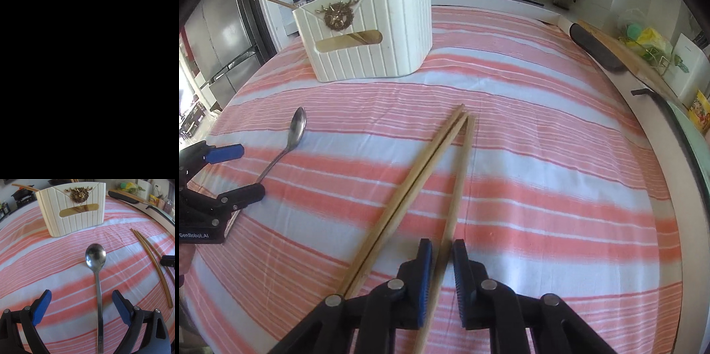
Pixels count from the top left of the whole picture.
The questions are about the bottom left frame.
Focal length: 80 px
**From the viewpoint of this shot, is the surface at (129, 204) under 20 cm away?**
no

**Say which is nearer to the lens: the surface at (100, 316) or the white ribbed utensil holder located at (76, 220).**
surface at (100, 316)

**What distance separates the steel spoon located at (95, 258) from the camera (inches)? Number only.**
5

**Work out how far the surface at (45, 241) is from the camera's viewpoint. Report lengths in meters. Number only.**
0.18

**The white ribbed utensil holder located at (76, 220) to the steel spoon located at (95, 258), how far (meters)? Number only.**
0.11

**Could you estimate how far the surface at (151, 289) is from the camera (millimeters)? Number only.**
117

